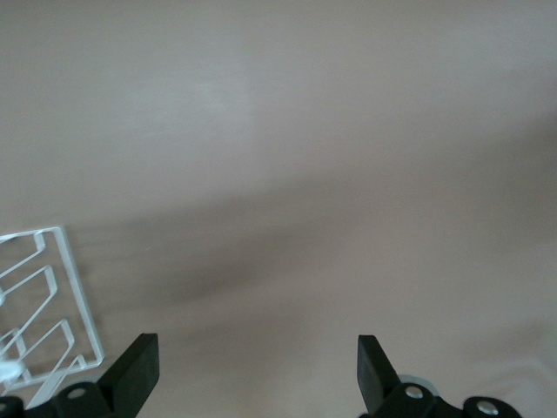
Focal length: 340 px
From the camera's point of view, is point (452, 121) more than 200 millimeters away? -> yes
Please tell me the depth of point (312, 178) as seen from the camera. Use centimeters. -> 53.5 centimeters
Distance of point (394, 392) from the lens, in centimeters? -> 10.6 centimeters
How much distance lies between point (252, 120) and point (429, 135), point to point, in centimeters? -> 29.4 centimeters
